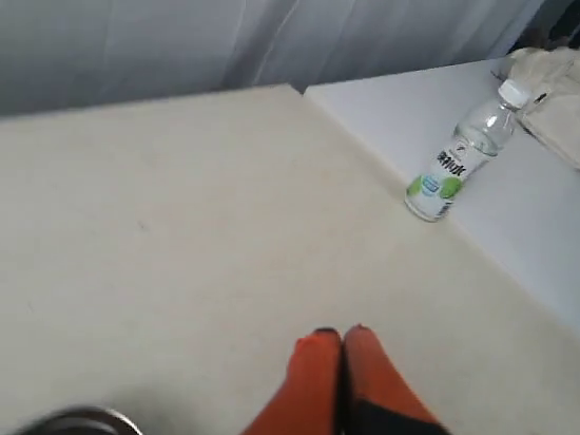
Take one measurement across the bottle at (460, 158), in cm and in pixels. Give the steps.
True size ≈ 22.4 cm
Edge pixels: (413, 212), (523, 87)
Apparent size = sqrt((523 - 413)^2 + (212 - 87)^2) = 167 px
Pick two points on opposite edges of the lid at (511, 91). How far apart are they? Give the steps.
True size ≈ 3.9 cm
Edge pixels: (502, 85), (527, 101)
Apparent size = sqrt((527 - 502)^2 + (101 - 85)^2) = 30 px
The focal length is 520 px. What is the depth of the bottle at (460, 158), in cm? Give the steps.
Distance from the camera = focal length * true size / apparent size = 520 * 22.4 / 167 = 69.7 cm
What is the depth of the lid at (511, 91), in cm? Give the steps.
Distance from the camera = focal length * true size / apparent size = 520 * 3.9 / 30 = 67.6 cm
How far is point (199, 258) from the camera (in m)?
0.510
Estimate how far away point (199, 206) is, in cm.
56.3
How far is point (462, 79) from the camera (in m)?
1.409
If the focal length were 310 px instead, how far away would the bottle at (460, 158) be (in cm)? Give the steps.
Distance from the camera = focal length * true size / apparent size = 310 * 22.4 / 167 = 41.6 cm
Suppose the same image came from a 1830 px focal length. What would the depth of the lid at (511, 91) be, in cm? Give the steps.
Distance from the camera = focal length * true size / apparent size = 1830 * 3.9 / 30 = 237.9 cm
